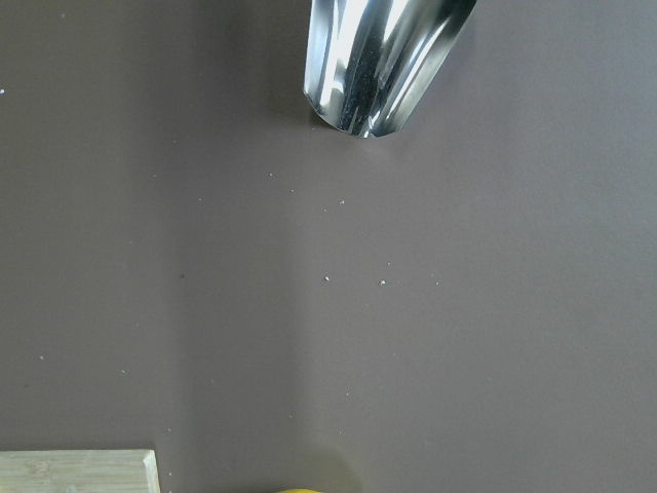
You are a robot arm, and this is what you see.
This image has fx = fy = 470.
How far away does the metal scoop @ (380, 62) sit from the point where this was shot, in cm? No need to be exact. 30 centimetres.
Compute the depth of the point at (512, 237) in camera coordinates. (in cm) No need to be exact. 33 centimetres.
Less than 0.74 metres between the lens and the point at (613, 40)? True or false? True.
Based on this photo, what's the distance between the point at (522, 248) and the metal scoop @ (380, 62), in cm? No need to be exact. 16 centimetres.
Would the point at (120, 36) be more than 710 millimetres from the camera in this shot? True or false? False.
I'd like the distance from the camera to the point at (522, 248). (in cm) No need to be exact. 33 centimetres.
